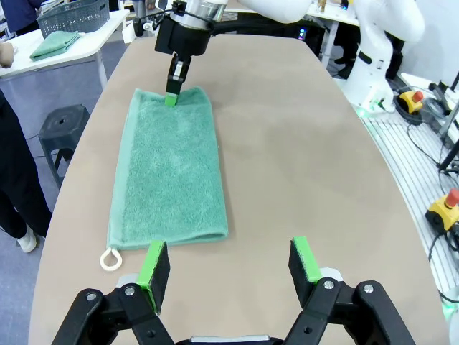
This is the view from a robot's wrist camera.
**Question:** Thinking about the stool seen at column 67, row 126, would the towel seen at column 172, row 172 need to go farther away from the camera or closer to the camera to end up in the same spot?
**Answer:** farther

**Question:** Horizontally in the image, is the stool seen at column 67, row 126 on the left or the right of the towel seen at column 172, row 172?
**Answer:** left

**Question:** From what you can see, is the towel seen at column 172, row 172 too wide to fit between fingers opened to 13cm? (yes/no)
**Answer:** yes

